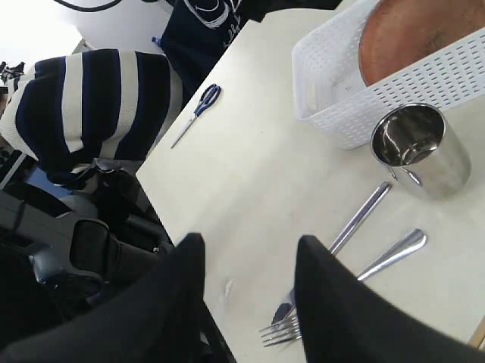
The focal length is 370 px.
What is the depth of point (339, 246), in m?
0.422
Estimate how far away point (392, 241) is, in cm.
38.5
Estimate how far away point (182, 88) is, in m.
1.207
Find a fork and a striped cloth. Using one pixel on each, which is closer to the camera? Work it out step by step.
Fork: pixel (285, 330), depth ≈ 41.9 cm
Striped cloth: pixel (104, 103), depth ≈ 115.4 cm
Depths: 41.9 < 115.4
Closer to the camera: fork
